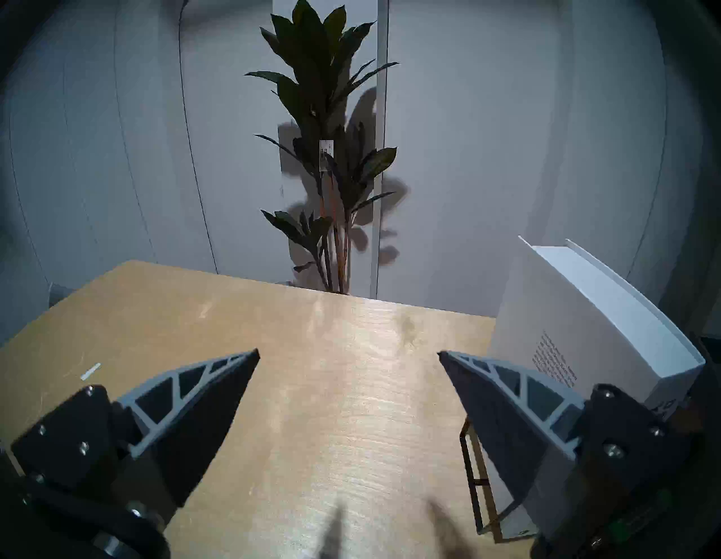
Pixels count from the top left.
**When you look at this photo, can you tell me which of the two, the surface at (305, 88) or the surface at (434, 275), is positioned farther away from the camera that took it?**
The surface at (434, 275).

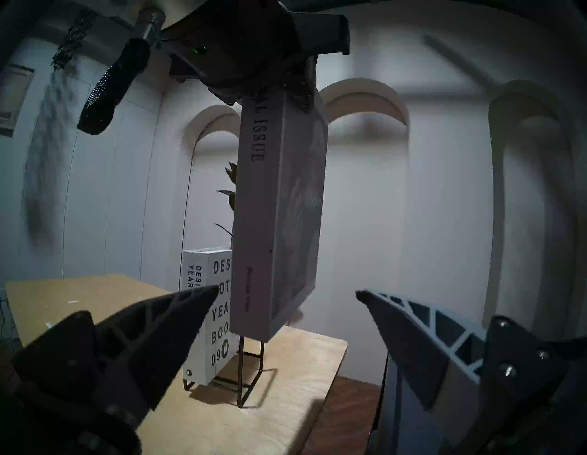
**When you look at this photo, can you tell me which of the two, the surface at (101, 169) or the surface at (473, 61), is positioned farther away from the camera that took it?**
The surface at (101, 169).

